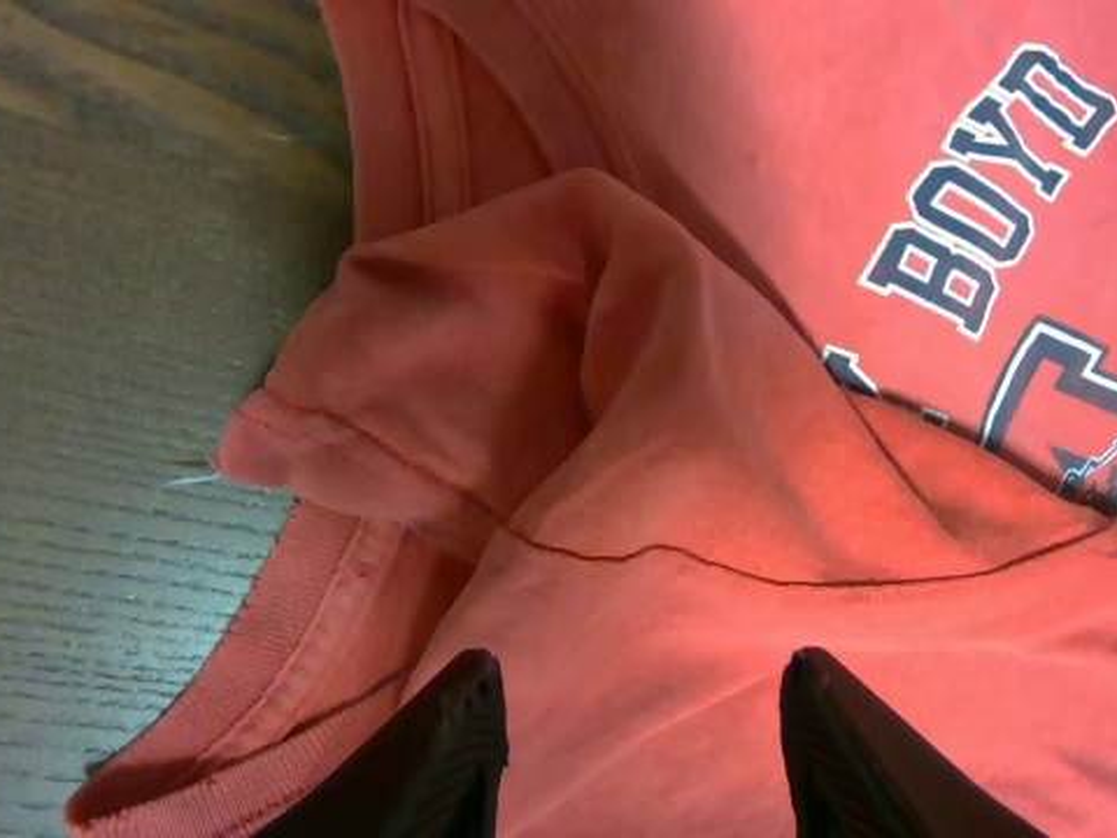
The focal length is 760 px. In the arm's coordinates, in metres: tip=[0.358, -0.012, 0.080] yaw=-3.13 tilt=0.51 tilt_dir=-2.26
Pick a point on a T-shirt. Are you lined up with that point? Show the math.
T-shirt: at (617, 503)
Where the gripper would land: (538, 565)
Offset right in the image ~ 0.016 m
Offset up in the image ~ 0.012 m
Image right, in the arm's axes = (cos(yaw), sin(yaw)) = (cos(-3.13), sin(-3.13)) = (-1.000, -0.012)
Image up, in the arm's axes = (-sin(yaw), cos(yaw)) = (0.012, -1.000)
Move = offset right * image right + offset up * image up = 0.016 * (-1.000, -0.012) + 0.012 * (0.012, -1.000) = (-0.016, -0.012) m
Goal = tip + move = (0.358, -0.012) + (-0.016, -0.012) = (0.342, -0.024) m
Distance to move = sqrt((-0.016)**2 + (-0.012)**2) = 0.02000 m
Lined up (within 0.02 m)? 0.02000 >= 0.02, so no
